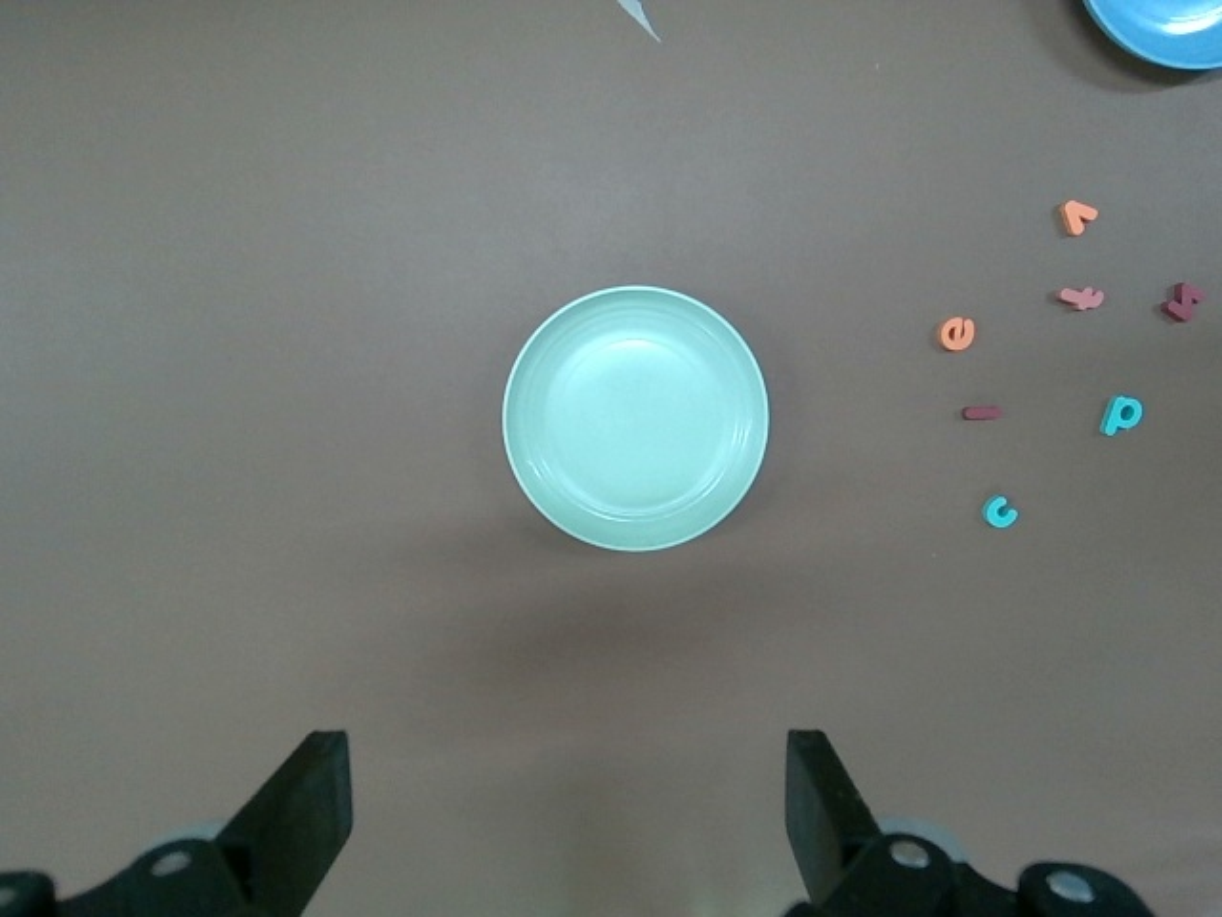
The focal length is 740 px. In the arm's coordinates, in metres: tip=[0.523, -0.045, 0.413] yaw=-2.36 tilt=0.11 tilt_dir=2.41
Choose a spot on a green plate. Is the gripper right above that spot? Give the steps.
Green plate: at (634, 419)
Going straight down, the gripper lands at: (599, 442)
Gap right in the picture ≈ 0.028 m
Gap up in the picture ≈ 0.017 m
Picture right, in the arm's axes = (cos(yaw), sin(yaw)) = (cos(-2.36), sin(-2.36)) = (-0.710, -0.704)
Picture up, in the arm's axes = (-sin(yaw), cos(yaw)) = (0.704, -0.710)
Move = gap right × picture right + gap up × picture up = 0.028 × (-0.710, -0.704) + 0.017 × (0.704, -0.710) = (-0.008, -0.032) m
Goal = tip + move = (0.523, -0.045) + (-0.008, -0.032) = (0.515, -0.077) m
Length of the move = √((-0.008)² + (-0.032)²) = 0.033 m
Lined up (within 0.02 m)? 0.033 ≥ 0.02, so no
